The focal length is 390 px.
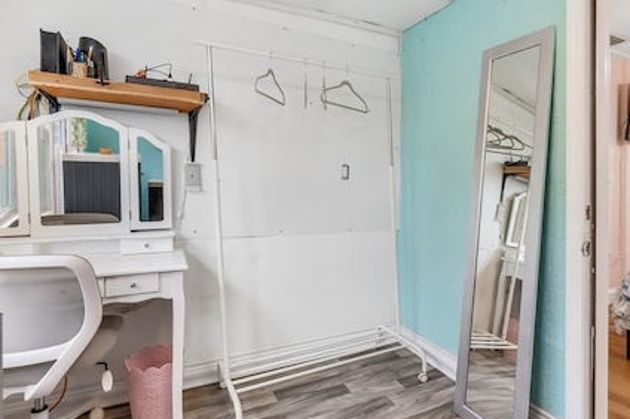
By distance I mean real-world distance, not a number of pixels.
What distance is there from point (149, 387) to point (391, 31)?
2489 mm

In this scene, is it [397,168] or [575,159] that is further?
[397,168]

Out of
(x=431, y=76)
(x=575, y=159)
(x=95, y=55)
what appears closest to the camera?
(x=575, y=159)

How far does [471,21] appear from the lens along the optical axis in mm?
2015

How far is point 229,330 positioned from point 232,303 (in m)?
0.15

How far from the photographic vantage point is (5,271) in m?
1.43

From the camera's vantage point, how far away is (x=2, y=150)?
2.09ft

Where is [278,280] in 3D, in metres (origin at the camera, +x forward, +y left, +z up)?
(2.51, 0.20, -0.43)

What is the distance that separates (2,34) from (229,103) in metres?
1.02

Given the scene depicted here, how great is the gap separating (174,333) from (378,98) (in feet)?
6.03

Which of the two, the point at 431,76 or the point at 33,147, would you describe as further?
the point at 431,76

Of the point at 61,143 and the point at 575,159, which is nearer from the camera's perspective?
the point at 575,159

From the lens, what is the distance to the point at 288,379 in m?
2.37

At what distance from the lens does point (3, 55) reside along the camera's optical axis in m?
2.00

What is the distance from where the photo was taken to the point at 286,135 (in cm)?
245

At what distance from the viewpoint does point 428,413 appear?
1.97 m

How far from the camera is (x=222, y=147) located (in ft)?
7.66

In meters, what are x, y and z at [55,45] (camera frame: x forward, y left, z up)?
(1.89, 1.13, 0.74)

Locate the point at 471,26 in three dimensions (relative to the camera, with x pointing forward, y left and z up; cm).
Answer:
(202, -87, 102)

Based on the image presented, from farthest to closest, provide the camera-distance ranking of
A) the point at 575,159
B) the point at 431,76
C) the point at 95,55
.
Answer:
the point at 431,76 > the point at 95,55 > the point at 575,159

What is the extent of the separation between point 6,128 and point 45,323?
964 millimetres

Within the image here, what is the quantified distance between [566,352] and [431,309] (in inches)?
38.7

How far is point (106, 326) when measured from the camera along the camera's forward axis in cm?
183
